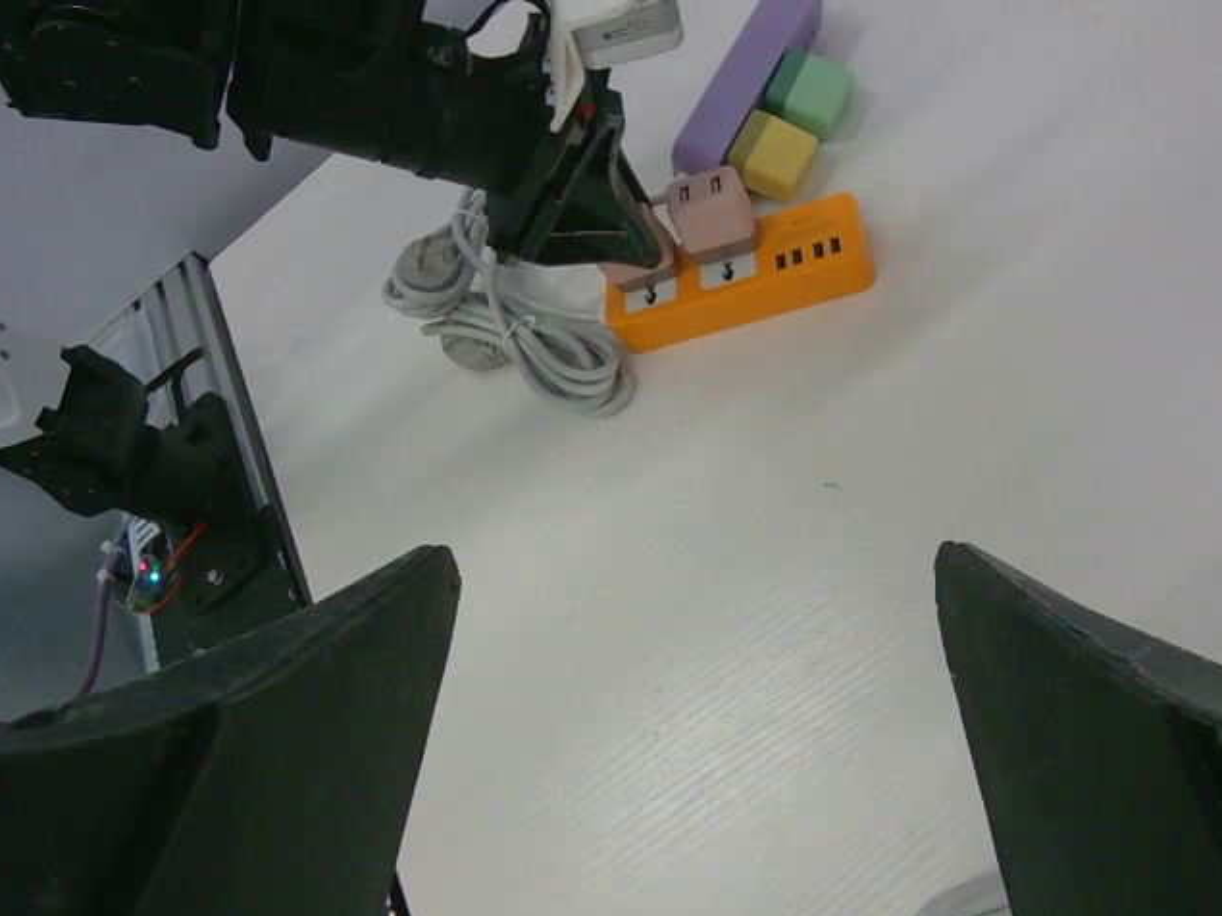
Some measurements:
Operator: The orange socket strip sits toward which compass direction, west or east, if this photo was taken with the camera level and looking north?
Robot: east
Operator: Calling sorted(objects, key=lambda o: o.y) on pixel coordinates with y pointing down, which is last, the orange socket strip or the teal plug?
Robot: the orange socket strip
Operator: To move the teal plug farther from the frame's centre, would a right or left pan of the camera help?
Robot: left
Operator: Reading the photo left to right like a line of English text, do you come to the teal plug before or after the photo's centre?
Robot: after
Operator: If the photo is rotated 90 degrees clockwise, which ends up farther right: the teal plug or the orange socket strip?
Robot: the teal plug
